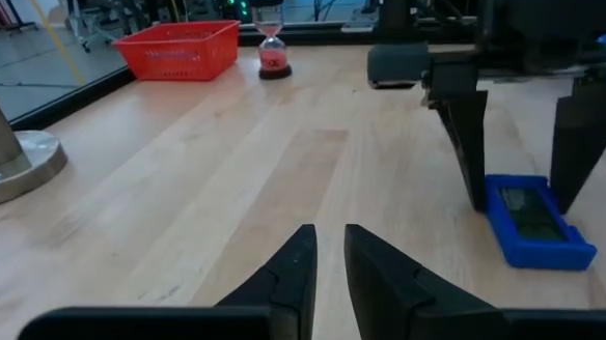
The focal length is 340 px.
Operator: Assess if the spot at pixel <374, 316> is at a larger distance from the camera than the spot at pixel <25, 61>.
a. No
b. Yes
Robot: a
Operator: Assess if the spot at pixel <28, 87> is at a larger distance from the camera than the spot at pixel <489, 215>.
a. Yes
b. No
Robot: a
Operator: Assess if the spot at pixel <106, 125> is at a larger distance from the camera than the spot at pixel <67, 74>.
a. Yes
b. No
Robot: b
Operator: How far away does the spot at pixel <243, 288> sit from the point where this was shot?
a. 6.4 centimetres
b. 4.4 centimetres
c. 9.3 centimetres
d. 13.5 centimetres
Robot: a
Operator: Let me check the distance from the spot at pixel <25, 61> to the spot at pixel <243, 288>.
a. 1483.6 centimetres
b. 519.1 centimetres
c. 877.5 centimetres
Robot: b
Operator: Could you work out the distance between the spot at pixel <106, 125> and the spot at pixel <374, 316>?
a. 22.9 centimetres
b. 8.0 centimetres
c. 38.7 centimetres
d. 13.5 centimetres
Robot: c
